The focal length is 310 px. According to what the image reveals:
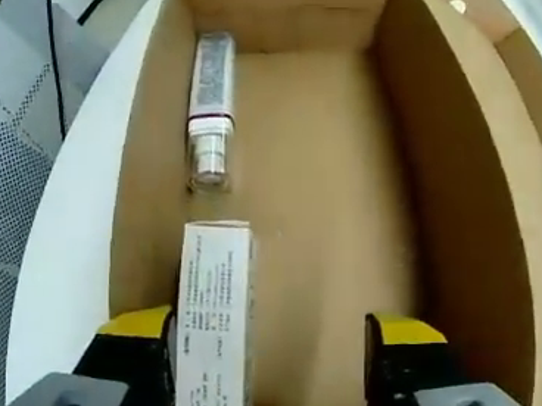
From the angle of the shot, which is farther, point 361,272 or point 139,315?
point 361,272

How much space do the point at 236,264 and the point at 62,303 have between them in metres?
0.148

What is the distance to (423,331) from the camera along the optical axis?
8.8cm

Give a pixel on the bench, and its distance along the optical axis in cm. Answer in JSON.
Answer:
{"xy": [72, 233], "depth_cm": 18.8}

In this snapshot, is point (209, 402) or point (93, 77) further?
point (93, 77)

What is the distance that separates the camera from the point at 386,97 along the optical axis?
0.214m

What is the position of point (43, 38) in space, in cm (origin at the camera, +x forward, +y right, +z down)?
(18.7, -19.8, -13.5)

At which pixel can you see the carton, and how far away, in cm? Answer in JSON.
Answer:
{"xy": [214, 343], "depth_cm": 10.8}

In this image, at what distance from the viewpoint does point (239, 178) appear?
0.196 metres

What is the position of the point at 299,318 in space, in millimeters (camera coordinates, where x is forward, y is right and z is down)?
(169, 16, 66)

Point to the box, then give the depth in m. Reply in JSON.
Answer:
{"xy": [476, 159], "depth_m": 0.124}

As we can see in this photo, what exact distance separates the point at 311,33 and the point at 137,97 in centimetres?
15.2

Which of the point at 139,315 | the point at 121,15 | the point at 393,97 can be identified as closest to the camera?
the point at 139,315

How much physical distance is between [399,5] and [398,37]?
24mm

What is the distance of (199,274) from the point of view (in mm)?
117

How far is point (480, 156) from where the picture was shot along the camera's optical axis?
12.0 centimetres

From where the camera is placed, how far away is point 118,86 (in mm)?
229

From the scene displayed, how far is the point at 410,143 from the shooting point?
0.617 feet

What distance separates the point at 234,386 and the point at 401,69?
0.206 metres

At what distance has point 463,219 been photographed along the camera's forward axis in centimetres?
13.7
